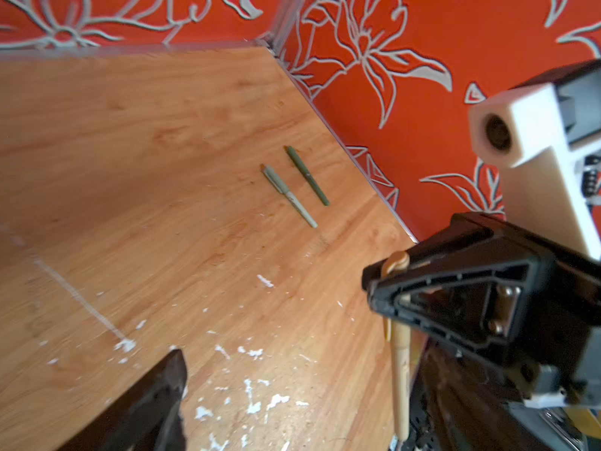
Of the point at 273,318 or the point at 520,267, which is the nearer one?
the point at 520,267

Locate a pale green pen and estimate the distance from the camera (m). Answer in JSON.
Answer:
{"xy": [290, 196], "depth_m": 0.465}

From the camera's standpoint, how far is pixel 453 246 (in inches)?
6.19

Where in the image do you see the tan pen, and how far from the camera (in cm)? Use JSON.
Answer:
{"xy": [400, 363], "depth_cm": 16.0}

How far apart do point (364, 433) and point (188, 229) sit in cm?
37.0

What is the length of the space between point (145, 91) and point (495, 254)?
491 millimetres

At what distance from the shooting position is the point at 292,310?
390 millimetres

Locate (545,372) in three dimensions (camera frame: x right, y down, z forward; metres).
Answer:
(0.118, 0.066, 0.122)

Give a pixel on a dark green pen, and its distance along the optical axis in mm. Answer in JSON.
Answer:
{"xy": [306, 176], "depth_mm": 511}

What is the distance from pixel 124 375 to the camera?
0.876 ft

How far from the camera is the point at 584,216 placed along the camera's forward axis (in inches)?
4.65

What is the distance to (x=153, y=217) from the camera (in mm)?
338

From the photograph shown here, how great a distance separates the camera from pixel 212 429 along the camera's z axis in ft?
0.940

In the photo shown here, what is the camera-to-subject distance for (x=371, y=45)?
56.2 cm

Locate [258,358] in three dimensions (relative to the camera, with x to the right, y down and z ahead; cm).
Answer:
(-5.5, 16.2, 33.9)

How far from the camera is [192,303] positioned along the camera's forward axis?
0.324 metres

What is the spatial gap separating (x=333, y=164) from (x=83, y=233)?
457mm

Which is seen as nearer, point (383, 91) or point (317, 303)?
point (317, 303)

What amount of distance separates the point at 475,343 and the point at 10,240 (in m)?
0.409

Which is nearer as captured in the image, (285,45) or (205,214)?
(205,214)
